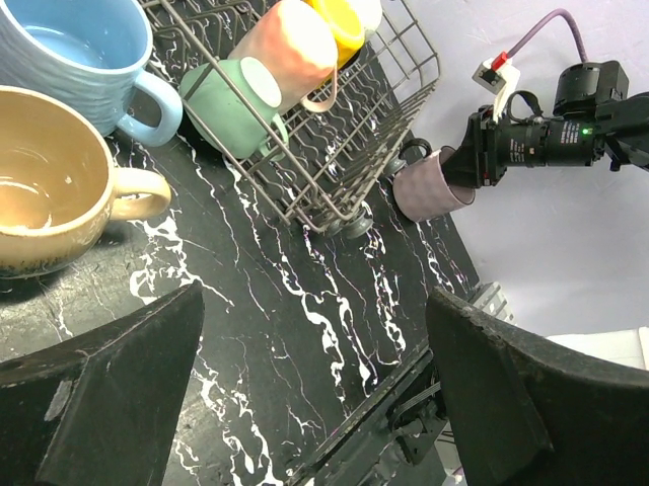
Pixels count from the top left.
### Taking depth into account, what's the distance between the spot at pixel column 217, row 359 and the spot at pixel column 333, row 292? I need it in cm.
15.8 centimetres

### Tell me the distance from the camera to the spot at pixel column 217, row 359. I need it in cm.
33.1 centimetres

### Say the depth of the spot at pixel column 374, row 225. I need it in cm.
53.3 centimetres

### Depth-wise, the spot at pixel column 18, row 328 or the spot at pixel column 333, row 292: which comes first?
the spot at pixel column 18, row 328

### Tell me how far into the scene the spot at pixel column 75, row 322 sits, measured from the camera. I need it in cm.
27.1 centimetres

